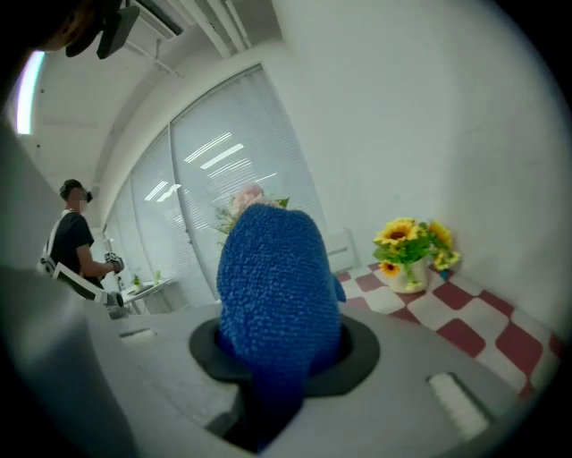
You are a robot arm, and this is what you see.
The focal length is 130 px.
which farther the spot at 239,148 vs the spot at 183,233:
the spot at 183,233
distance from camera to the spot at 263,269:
6.1 cm
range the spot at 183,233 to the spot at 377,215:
150.9 cm
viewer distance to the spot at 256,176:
85.2 cm
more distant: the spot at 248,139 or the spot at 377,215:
the spot at 248,139
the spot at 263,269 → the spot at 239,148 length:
104.1 cm
